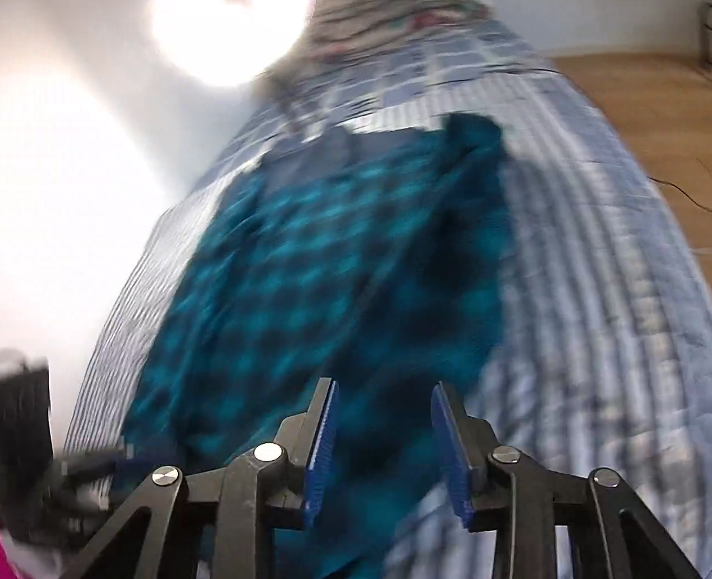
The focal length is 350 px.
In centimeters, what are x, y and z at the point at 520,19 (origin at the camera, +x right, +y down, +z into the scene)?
(70.8, -122.4, 108.6)

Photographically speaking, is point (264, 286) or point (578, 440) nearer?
point (578, 440)

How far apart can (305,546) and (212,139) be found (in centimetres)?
126.3

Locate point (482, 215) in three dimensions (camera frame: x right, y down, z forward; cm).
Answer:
(11.4, -6.7, 29.7)

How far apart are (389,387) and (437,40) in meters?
1.115

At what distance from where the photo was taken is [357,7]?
2.968 ft

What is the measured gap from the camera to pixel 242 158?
32.06 inches

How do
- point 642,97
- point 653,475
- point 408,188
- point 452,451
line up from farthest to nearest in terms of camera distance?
point 642,97
point 408,188
point 653,475
point 452,451

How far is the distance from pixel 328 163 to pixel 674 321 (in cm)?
48.2

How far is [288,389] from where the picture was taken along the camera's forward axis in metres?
0.282

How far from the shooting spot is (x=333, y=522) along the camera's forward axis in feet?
0.616

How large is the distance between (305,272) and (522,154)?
0.938ft

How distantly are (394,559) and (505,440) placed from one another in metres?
0.106

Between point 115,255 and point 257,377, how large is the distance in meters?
0.738

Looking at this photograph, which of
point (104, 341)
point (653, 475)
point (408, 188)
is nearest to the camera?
point (653, 475)

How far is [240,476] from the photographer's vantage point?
2.63 inches

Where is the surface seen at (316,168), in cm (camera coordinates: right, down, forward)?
(-6.3, -18.7, 51.8)

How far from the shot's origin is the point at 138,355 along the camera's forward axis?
0.469 metres

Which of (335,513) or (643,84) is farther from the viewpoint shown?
(643,84)

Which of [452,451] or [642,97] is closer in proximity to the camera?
[452,451]

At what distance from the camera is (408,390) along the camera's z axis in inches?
8.89

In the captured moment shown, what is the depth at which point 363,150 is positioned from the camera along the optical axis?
479 millimetres

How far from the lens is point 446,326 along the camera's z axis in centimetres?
25.0
